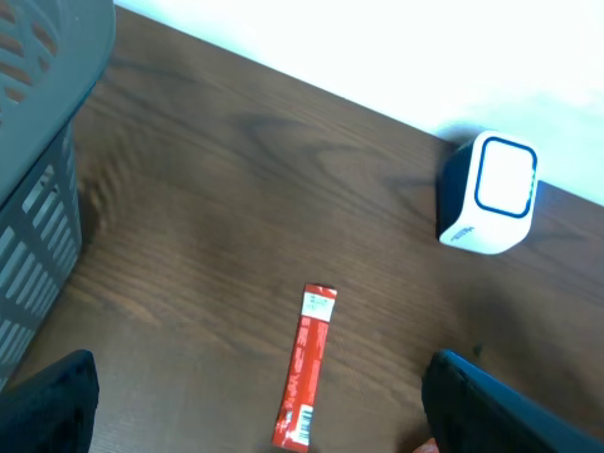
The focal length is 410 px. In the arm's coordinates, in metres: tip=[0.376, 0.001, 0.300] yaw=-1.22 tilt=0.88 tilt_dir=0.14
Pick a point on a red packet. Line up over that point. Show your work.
Red packet: at (291, 433)
Going straight down, the gripper lands at: (171, 390)
Error right in the image ≈ 0.111 m
Error up in the image ≈ -0.036 m
Image right, in the arm's axes = (cos(yaw), sin(yaw)) = (cos(-1.22), sin(-1.22)) = (0.344, -0.939)
Image up, in the arm's axes = (-sin(yaw), cos(yaw)) = (0.939, 0.344)
Move = error right * image right + error up * image up = 0.111 * (0.344, -0.939) + (-0.036) * (0.939, 0.344) = (0.004, -0.117) m
Goal = tip + move = (0.376, 0.001) + (0.004, -0.117) = (0.380, -0.116) m
Length of the move = sqrt(0.004^2 + (-0.117)^2) = 0.117 m
Lined up to begin with (within 0.02 m)? 0.117 >= 0.02, so no
